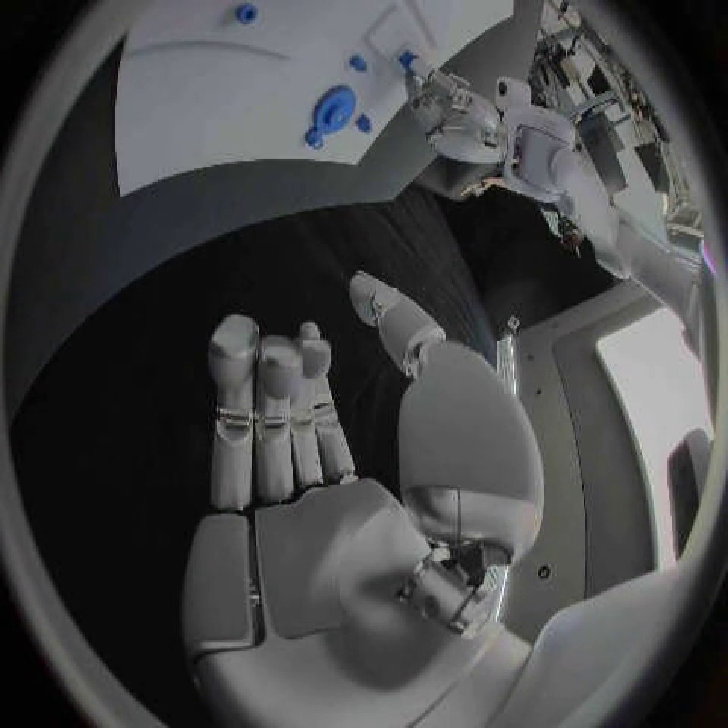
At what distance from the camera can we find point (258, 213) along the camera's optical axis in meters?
0.285

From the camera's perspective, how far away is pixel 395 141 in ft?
1.151

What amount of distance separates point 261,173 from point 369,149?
9.31 inches

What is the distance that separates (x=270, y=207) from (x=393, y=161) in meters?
0.357

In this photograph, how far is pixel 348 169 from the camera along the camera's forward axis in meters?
0.353

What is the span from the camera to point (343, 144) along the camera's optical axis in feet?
0.880

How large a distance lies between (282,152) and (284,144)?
0.011 m

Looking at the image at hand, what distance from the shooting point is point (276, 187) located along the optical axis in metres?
0.263

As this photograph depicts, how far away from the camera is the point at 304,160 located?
0.816ft

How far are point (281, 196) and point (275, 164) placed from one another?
0.077 meters

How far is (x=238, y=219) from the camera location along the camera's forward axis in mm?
260

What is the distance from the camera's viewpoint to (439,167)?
1162 millimetres

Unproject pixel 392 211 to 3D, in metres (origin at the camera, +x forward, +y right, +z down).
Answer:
(1.467, 0.272, -0.974)

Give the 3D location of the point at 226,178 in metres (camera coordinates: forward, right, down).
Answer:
(0.177, -0.159, -0.178)

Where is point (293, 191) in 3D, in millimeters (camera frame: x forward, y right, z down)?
(306, -116, -244)

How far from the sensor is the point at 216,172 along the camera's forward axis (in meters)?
0.159
